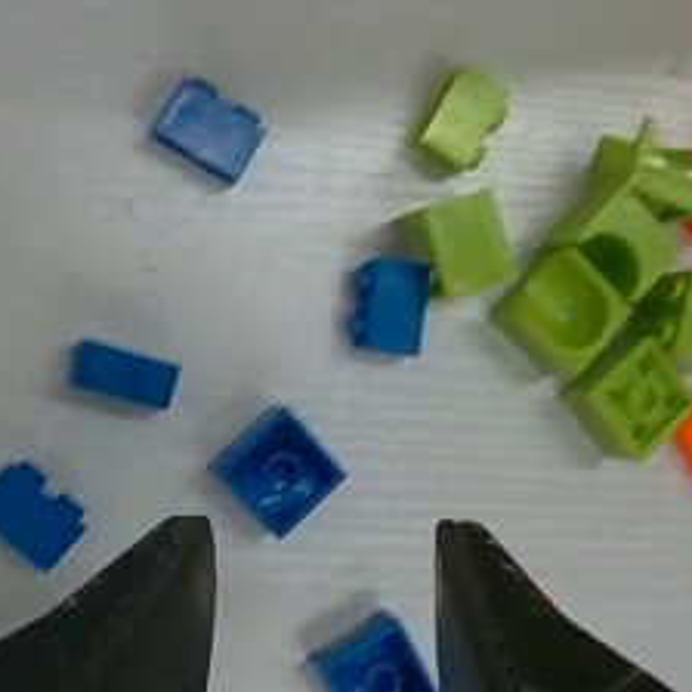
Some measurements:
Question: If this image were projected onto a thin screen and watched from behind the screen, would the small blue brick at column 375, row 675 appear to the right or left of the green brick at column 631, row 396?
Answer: right

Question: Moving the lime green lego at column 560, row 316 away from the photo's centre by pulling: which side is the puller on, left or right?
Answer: right

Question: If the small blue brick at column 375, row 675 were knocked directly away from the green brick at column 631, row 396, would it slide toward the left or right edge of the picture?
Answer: left

